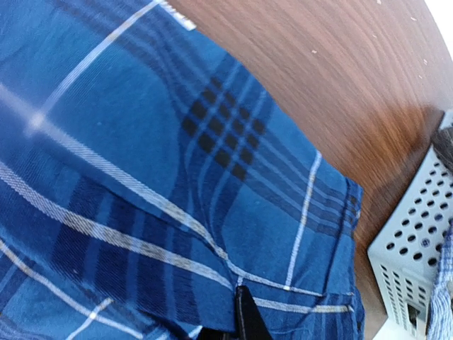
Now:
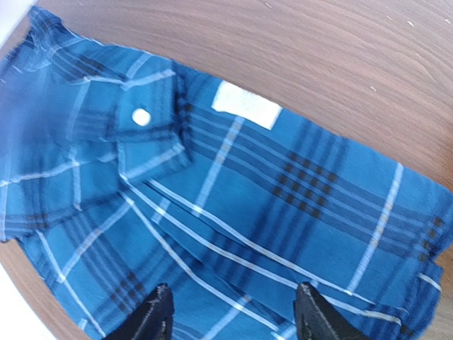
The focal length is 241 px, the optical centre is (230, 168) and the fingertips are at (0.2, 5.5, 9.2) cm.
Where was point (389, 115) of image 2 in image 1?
[323, 91]
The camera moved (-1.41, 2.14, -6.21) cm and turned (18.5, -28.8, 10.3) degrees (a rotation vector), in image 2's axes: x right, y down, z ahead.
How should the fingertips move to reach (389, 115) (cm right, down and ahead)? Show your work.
Match in image 1: (323, 91)
Lens distortion: too large to triangulate
Depth by eye ≈ 18.3 cm
Right of the camera ≈ 14.6 cm
Down from the camera ≈ -4.9 cm
Offset = (right, down, depth) − fingertips = (14.6, -4.9, 18.3) − (0.2, 5.5, 9.2) = (14.4, -10.4, 9.1) cm
Is that point where the fingertips would close? no
